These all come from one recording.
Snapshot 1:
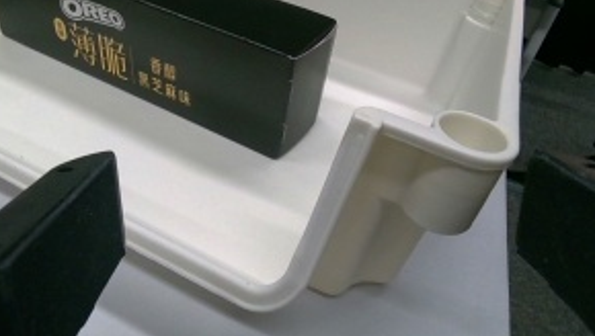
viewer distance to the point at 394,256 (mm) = 149
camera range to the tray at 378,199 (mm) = 117
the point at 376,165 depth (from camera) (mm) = 108
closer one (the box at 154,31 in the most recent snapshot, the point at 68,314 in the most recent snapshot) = point at 68,314 in the most recent snapshot
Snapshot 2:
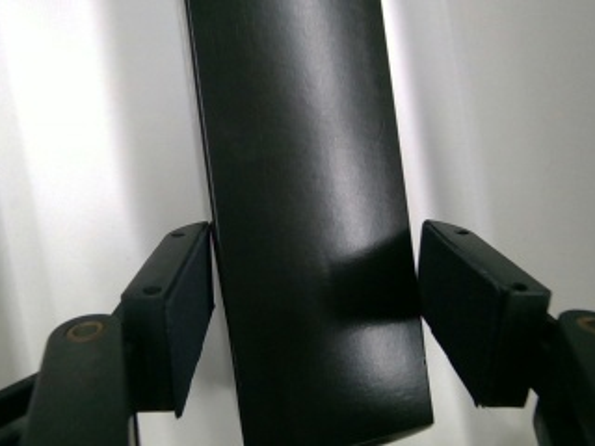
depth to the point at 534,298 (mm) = 68
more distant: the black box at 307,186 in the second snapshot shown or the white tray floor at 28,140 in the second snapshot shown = white tray floor
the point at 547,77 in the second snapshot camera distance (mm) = 191
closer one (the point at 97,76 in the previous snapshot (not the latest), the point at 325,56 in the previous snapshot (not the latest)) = point at 325,56 in the previous snapshot (not the latest)
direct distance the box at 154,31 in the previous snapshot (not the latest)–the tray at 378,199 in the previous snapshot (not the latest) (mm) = 134
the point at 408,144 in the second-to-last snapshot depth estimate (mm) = 99
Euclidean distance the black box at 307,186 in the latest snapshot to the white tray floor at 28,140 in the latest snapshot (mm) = 102
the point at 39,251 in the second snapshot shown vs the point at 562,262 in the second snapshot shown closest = point at 39,251 in the second snapshot shown
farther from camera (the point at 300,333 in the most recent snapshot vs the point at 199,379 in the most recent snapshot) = point at 199,379 in the most recent snapshot
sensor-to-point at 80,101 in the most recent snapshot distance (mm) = 135
